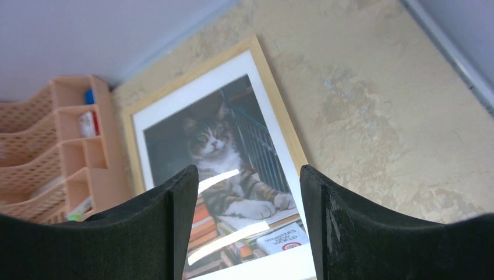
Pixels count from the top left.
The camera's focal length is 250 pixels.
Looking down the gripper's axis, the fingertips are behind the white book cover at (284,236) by 5.2 cm.
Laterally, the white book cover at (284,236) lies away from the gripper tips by 5.2 cm right.
